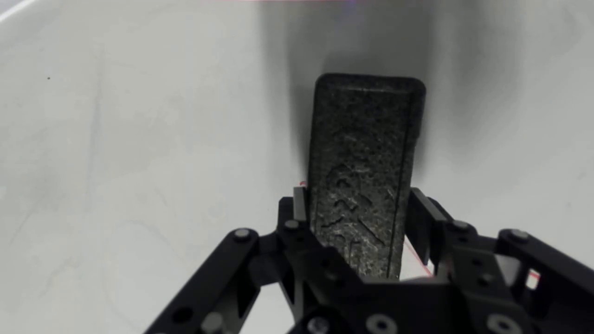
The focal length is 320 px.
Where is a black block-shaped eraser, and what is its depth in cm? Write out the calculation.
Location: (364, 153)
Opposite edges: (307, 170), (410, 182)
Apparent size = √((410 - 307)² + (182 - 170)²) = 104 px
True size ≈ 4.9 cm
Depth = focal length × true size / apparent size = 320 × 4.9 / 104 = 15.1 cm
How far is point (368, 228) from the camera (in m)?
0.157
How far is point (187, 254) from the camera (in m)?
0.220
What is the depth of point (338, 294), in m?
0.082
